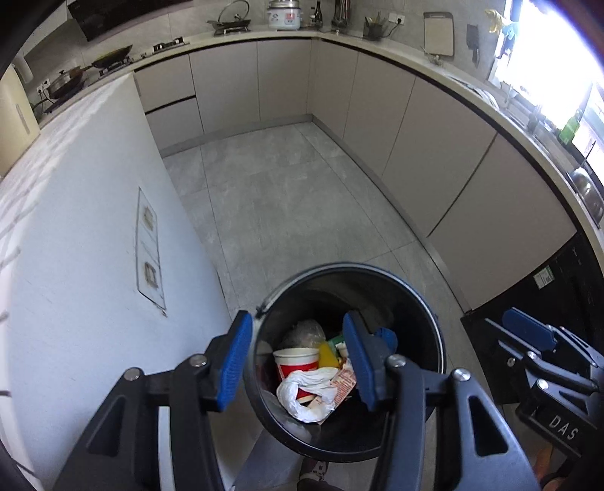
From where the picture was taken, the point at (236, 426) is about 351 mm away.
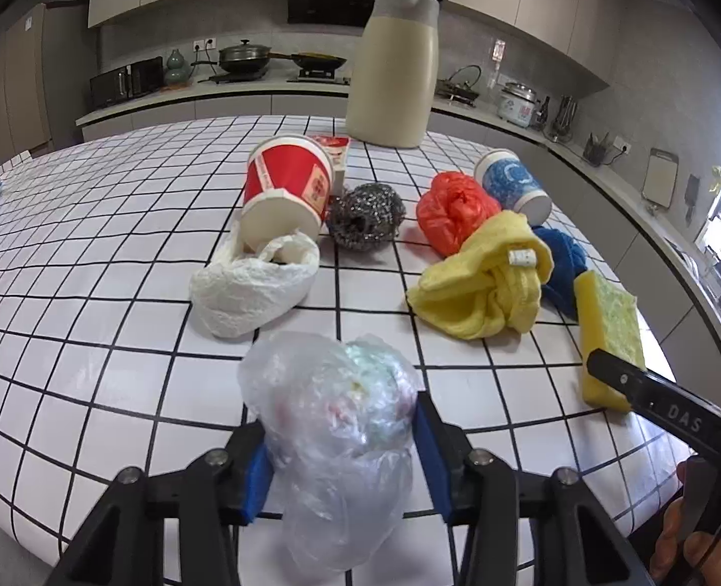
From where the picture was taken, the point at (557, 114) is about 1782 mm away.
